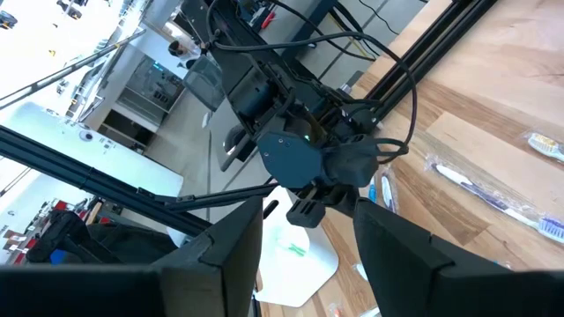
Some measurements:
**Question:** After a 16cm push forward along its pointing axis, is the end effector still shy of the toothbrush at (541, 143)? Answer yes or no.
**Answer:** Yes.

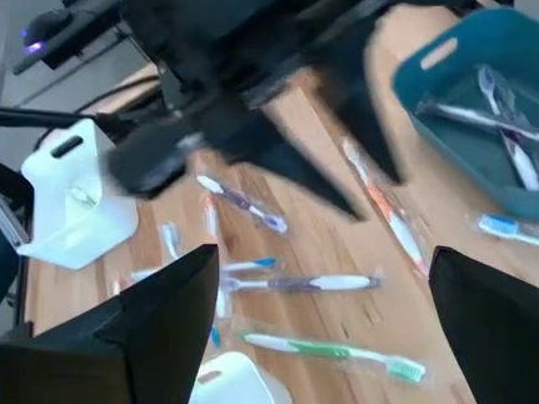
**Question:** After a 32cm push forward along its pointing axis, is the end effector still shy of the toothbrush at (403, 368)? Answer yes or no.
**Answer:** No.

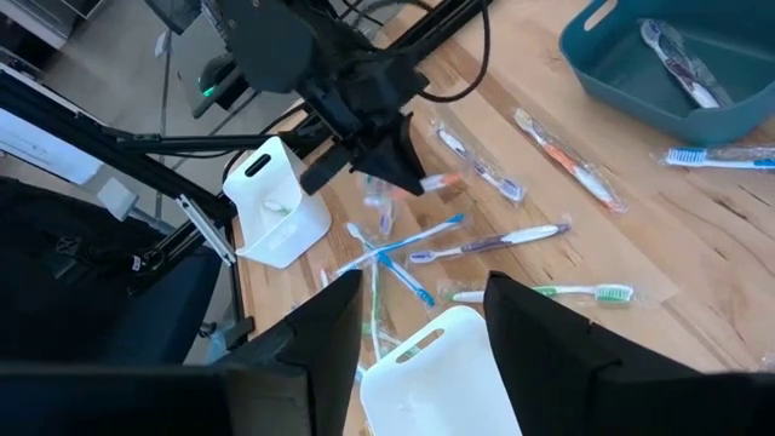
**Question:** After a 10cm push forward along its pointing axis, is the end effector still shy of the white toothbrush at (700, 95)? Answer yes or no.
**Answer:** Yes.

